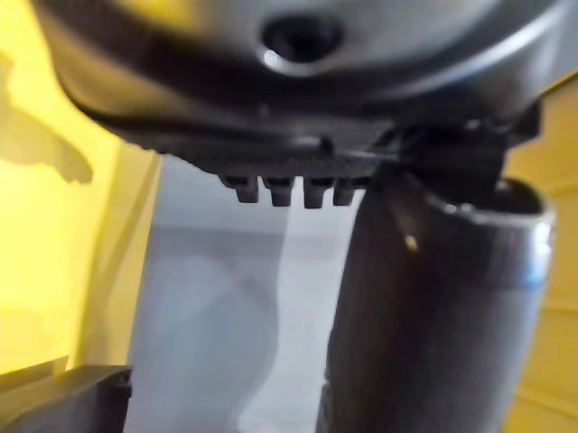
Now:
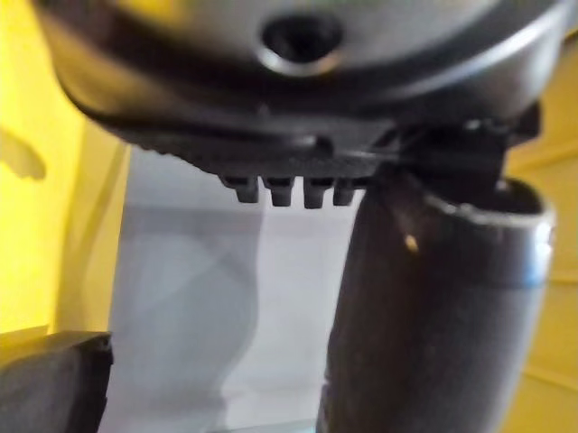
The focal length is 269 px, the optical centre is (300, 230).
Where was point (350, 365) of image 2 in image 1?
on the gripper
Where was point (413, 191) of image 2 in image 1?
on the gripper
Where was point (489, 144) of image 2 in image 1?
on the gripper
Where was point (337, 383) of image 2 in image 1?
on the gripper
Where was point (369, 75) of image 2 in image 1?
on the gripper
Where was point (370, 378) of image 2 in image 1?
on the gripper
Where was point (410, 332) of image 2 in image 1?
on the gripper
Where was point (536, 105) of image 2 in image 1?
on the gripper
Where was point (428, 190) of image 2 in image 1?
on the gripper
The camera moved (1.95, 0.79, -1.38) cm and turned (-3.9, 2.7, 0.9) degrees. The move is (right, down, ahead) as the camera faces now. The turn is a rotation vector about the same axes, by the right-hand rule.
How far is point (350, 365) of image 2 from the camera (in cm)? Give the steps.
In image 1: it moves with the camera, so can't triangulate
Estimated depth ≈ 7.0 cm
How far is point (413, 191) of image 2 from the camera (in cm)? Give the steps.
In image 1: it moves with the camera, so can't triangulate
Estimated depth ≈ 5.3 cm
